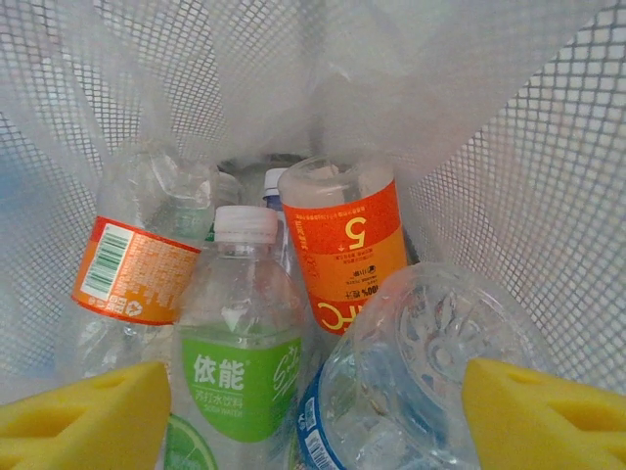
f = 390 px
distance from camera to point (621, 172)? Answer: 0.080 m
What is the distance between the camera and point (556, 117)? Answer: 0.087 m
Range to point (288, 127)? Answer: 0.195 m
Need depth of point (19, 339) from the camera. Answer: 0.191 m
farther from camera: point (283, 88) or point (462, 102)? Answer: point (283, 88)
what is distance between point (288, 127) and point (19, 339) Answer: 0.172 m
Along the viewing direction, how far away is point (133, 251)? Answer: 0.175 m
